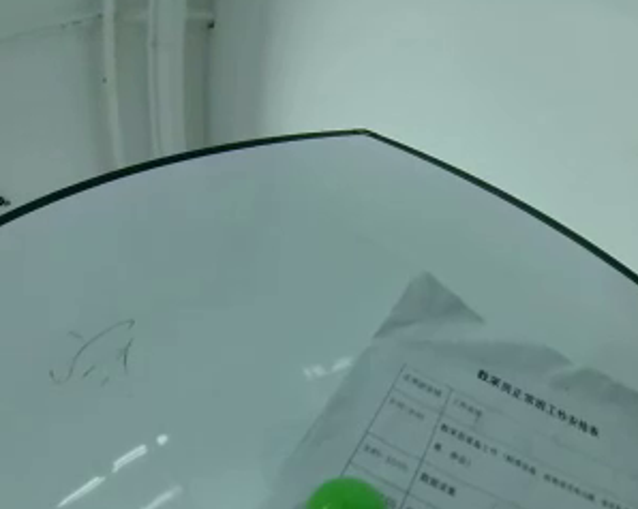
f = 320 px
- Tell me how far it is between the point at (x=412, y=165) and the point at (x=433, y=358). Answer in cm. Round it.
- Approximately 34 cm
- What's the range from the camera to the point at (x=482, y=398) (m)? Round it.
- Approximately 0.14 m
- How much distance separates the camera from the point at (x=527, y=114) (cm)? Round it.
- Approximately 78 cm
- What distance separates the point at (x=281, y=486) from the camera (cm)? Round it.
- Approximately 10 cm
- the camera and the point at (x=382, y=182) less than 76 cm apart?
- Yep
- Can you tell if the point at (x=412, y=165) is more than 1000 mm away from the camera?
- Nope
